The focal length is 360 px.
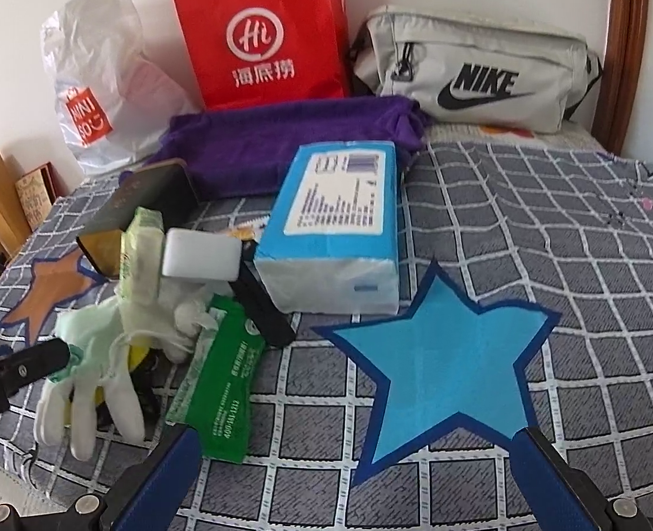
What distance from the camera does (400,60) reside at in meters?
0.455

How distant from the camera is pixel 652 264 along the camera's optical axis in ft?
0.791

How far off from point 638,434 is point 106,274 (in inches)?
18.73

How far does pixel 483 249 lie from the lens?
0.276 m

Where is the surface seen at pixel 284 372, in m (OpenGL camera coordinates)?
(-0.027, -0.066, -0.220)

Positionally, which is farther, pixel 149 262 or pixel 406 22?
pixel 406 22

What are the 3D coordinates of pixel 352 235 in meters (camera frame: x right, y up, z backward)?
(0.016, 0.019, -0.227)

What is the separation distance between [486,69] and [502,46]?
0.048 metres

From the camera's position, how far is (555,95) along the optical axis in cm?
41.2

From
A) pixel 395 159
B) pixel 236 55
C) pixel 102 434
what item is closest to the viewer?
pixel 102 434

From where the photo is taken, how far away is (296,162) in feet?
1.019

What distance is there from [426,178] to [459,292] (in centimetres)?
16.4

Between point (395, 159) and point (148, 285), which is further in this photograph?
point (395, 159)

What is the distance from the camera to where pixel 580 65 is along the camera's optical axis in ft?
1.280

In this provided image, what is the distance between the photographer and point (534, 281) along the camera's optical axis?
23.4 centimetres

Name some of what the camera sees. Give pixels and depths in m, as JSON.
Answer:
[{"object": "blue star", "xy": [442, 364], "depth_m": 0.207}, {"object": "checked bench cover", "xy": [643, 275], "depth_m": 0.234}]

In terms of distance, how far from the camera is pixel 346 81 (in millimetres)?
509

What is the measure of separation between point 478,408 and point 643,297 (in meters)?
0.194
